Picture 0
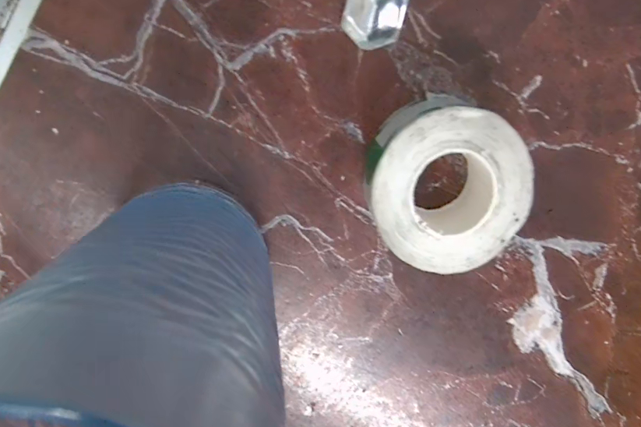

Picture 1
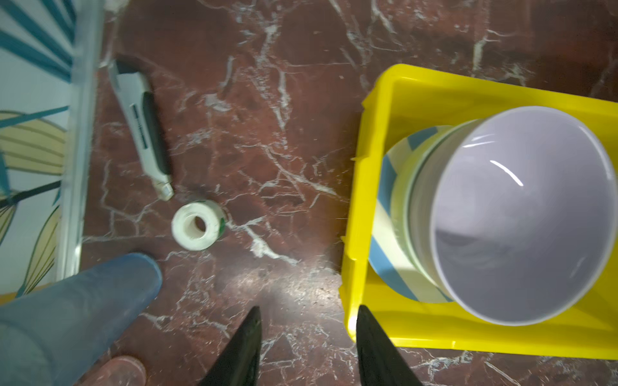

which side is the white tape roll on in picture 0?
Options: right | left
right
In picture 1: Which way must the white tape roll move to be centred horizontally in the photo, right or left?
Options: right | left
right
